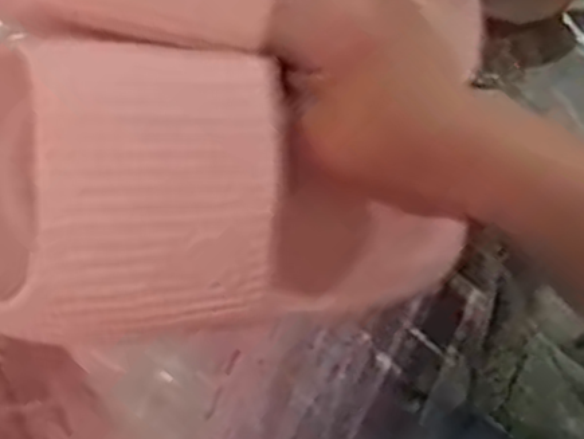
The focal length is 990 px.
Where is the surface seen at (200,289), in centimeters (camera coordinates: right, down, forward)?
(-3.2, 2.4, 34.6)

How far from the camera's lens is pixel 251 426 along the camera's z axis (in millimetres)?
490

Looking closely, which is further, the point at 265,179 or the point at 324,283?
the point at 324,283

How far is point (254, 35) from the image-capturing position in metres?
0.343

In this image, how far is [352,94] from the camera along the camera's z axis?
0.363 m

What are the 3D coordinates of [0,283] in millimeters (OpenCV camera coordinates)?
(-99, 22, 335)

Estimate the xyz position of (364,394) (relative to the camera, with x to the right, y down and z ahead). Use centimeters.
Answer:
(4.0, 9.5, 54.4)

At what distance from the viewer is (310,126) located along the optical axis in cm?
36.4

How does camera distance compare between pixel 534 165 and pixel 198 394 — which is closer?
pixel 534 165

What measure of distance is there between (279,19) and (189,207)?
0.074 meters

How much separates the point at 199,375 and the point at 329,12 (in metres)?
0.205

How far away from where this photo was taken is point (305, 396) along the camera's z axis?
0.523 m

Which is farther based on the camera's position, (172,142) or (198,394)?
(198,394)

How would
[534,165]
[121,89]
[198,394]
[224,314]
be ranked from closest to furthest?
[121,89], [224,314], [534,165], [198,394]

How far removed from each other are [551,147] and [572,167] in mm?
12

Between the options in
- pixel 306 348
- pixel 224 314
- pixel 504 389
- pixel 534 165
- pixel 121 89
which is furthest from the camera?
pixel 504 389

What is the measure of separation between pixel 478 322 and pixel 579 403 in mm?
83

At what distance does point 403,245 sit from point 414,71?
98 millimetres

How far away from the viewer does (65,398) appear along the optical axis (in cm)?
41.3

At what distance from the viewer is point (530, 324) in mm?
607

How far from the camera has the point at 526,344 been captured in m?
0.607

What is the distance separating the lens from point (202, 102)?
327 mm

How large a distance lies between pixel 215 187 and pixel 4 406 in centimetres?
14.9
